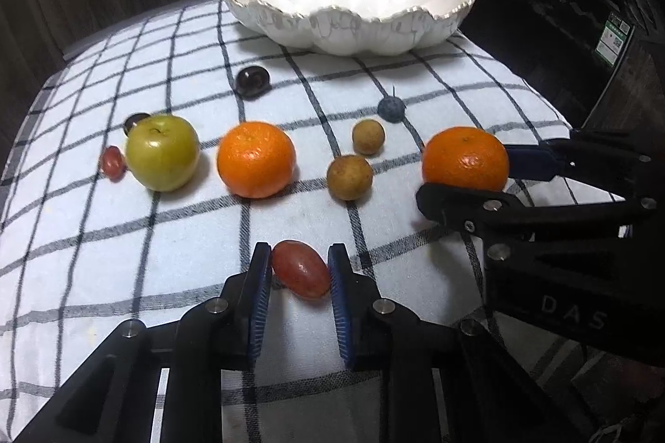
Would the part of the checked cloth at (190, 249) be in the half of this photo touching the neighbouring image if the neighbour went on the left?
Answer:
yes
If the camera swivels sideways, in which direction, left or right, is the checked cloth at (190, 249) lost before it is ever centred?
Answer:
right
